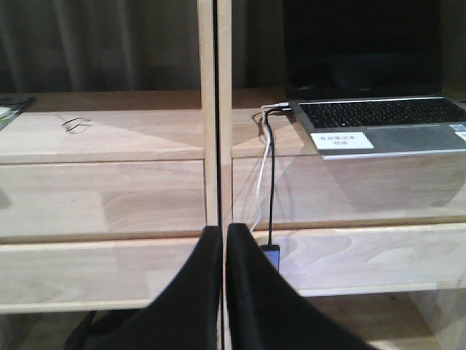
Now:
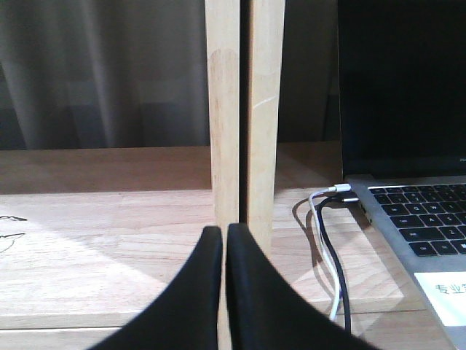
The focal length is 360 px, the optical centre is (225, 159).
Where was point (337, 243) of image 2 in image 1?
[274, 128]
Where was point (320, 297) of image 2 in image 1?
[259, 145]
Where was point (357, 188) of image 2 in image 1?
[292, 103]
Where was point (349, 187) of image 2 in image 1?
[287, 104]
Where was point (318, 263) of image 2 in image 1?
[261, 135]
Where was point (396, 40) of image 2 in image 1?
[317, 13]
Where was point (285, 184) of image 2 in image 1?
[249, 105]
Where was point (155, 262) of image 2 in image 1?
[170, 135]
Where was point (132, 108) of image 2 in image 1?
[147, 66]
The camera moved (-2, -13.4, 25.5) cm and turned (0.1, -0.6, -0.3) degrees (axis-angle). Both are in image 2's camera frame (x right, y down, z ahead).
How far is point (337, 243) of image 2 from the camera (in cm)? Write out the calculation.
Match in image 1: (274, 128)
Lens distortion: small
Without the rotation = (274, 128) rotated by (-0.1, 0.6, 0.3) degrees = (278, 129)
Shift in y = 129 - 243 = -114 px
Pixels from centre = 129 - 159 = -30 px
Depth = (focal length × move down - pixels from centre × move ahead) / shift = (360 × (-13.4) - (-30) × 25.5) / (-114) = (-4824 - (-765)) / (-114) = -4059 / (-114) = 35.6 cm
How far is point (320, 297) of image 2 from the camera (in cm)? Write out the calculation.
Match in image 1: (259, 145)
Lens distortion: small
Without the rotation = (259, 145) rotated by (-0.1, 0.6, 0.3) degrees = (263, 146)
Shift in y = 146 - 297 = -151 px
Pixels from centre = 146 - 159 = -13 px
Depth = (focal length × move down - pixels from centre × move ahead) / shift = (360 × (-13.4) - (-13) × 25.5) / (-151) = (-4824 - (-331.5)) / (-151) = -4492.5 / (-151) = 29.8 cm
